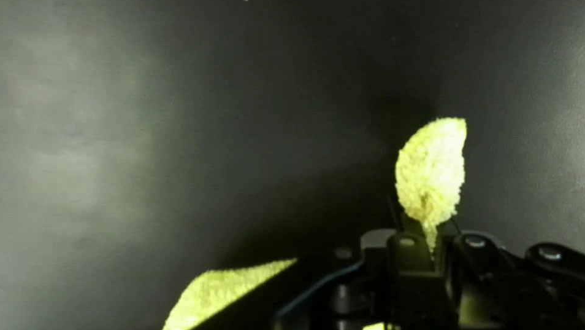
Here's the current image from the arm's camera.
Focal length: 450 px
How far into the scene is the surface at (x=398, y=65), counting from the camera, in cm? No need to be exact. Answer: Maybe 16 cm.
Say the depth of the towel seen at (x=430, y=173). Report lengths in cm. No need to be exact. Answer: Its depth is about 15 cm.
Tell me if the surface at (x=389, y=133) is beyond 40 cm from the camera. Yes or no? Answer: no
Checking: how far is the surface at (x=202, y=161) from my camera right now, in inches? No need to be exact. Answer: Roughly 7 in from the viewpoint.
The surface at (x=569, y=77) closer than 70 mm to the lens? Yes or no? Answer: no
